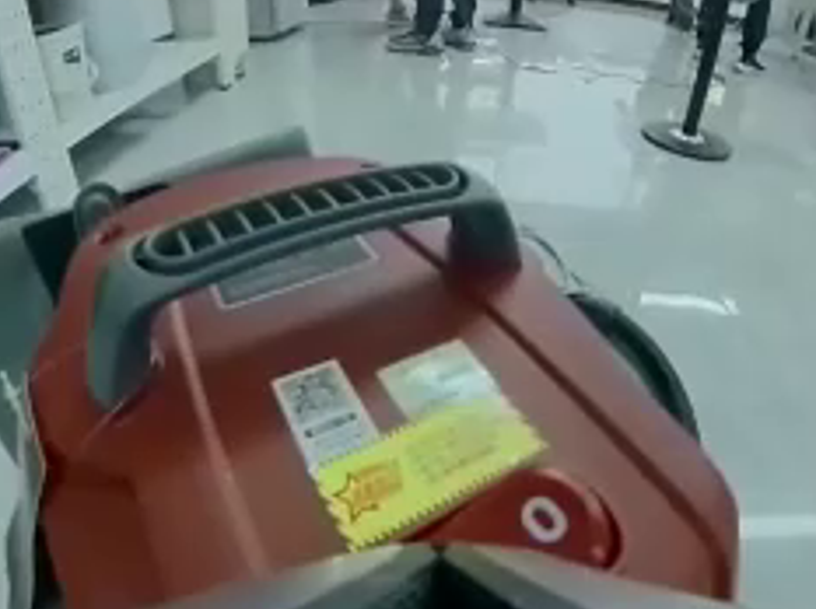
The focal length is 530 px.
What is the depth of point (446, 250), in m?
0.186
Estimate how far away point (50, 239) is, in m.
0.231
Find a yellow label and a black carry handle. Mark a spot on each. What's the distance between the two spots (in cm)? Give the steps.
Yellow label: pixel (418, 470), depth ≈ 12.6 cm
Black carry handle: pixel (176, 260), depth ≈ 11.8 cm
Gap in the image plane ≈ 7.7 cm
Depth gap = 12.6 - 11.8 = 0.8 cm
Distance = √(gap in the image plane² + depth gap²) = √(7.7² + 0.8²) = 7.7 cm
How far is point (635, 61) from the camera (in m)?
2.453
